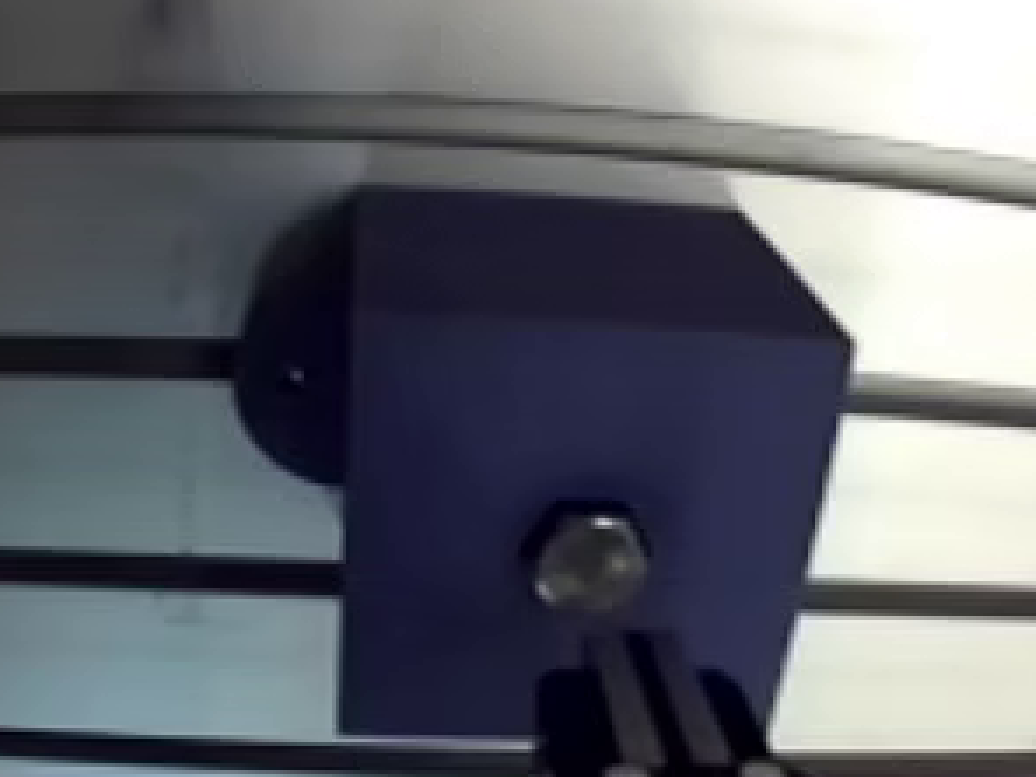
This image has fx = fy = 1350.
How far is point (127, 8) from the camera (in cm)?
22.8
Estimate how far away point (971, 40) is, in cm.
23.1
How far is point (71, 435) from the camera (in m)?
0.273
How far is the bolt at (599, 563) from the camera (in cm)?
20.9
